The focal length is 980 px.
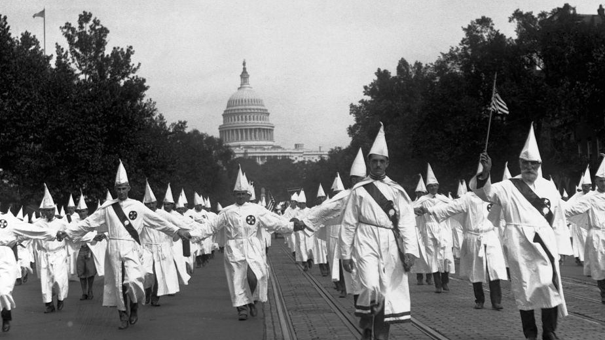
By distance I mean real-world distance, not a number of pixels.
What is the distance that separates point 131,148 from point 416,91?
31239 millimetres

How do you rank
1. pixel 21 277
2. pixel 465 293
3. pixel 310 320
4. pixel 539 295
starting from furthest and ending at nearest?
pixel 21 277 → pixel 465 293 → pixel 310 320 → pixel 539 295

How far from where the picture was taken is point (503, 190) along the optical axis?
10270 millimetres

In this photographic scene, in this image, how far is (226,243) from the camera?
49.1ft

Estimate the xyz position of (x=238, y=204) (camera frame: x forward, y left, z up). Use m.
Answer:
(15.37, 1.00, -0.54)

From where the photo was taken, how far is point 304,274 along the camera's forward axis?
82.1ft

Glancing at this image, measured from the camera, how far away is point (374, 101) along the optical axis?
7871 centimetres

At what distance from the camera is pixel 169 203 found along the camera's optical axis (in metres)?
26.2

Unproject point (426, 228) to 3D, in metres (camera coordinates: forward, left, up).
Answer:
(19.55, -2.47, -1.17)

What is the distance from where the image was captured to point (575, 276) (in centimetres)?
2064

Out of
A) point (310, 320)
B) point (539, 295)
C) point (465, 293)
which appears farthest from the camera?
point (465, 293)

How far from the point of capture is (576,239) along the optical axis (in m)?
26.1

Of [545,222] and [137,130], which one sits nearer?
[545,222]

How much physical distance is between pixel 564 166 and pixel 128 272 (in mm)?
44581

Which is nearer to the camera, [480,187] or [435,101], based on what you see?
[480,187]

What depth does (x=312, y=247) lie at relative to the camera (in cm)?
2637

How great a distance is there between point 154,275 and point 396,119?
182 ft

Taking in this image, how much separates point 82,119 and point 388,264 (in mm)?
38977

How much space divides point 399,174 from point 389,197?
57532 mm

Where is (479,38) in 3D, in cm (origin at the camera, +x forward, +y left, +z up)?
(5517, -996, 742)

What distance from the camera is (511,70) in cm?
5347

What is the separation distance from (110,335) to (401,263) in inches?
175
